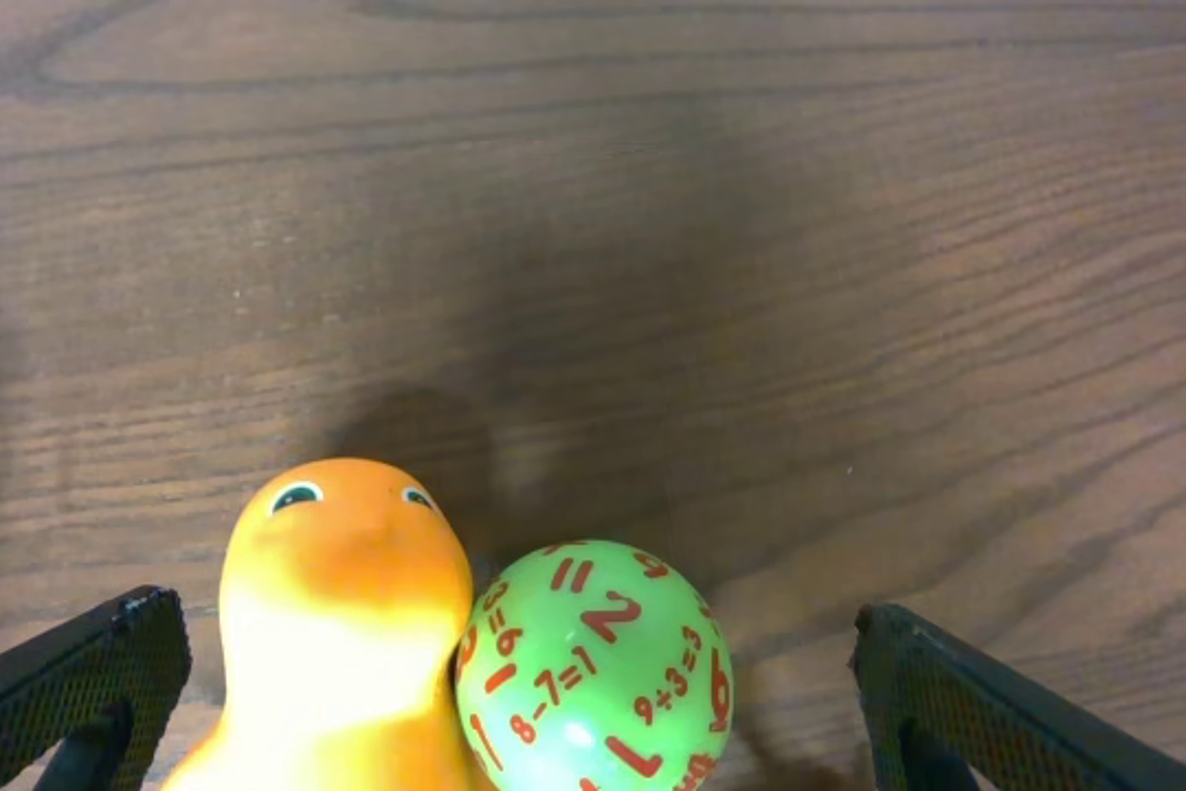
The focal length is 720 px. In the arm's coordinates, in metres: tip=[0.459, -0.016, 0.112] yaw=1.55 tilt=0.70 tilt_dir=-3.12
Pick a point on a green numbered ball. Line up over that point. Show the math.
Green numbered ball: pixel (596, 693)
Where the gripper would land: (523, 629)
Gap right in the image ≈ 0.015 m
Gap up in the image ≈ -0.013 m
Image right, in the arm's axes = (cos(yaw), sin(yaw)) = (cos(1.55), sin(1.55)) = (0.021, 1.000)
Image up, in the arm's axes = (-sin(yaw), cos(yaw)) = (-1.000, 0.021)
Move = gap right · image right + gap up · image up = 0.015 · (0.021, 1.000) + (-0.013) · (-1.000, 0.021) = (0.013, 0.015) m
New position = tip + move = (0.459, -0.016) + (0.013, 0.015) = (0.472, -0.001) m
Length of the move = √(0.013² + 0.015²) = 0.01985 m
Already lined up (within 0.02 m)? 0.01985 < 0.02, so yes
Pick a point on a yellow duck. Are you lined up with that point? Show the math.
Yellow duck: pixel (348, 574)
Where the gripper would land: (523, 629)
Gap right in the image ≈ -0.037 m
Gap up in the image ≈ 0.010 m
Image right, in the arm's axes = (cos(yaw), sin(yaw)) = (cos(1.55), sin(1.55)) = (0.021, 1.000)
Image up, in the arm's axes = (-sin(yaw), cos(yaw)) = (-1.000, 0.021)
Move = gap right · image right + gap up · image up = -0.037 · (0.021, 1.000) + 0.010 · (-1.000, 0.021) = (-0.011, -0.037) m
New position = tip + move = (0.459, -0.016) + (-0.011, -0.037) = (0.448, -0.053) m
Length of the move = √((-0.011)² + (-0.037)²) = 0.039 m
Lined up (within 0.02 m)? 0.039 ≥ 0.02, so no
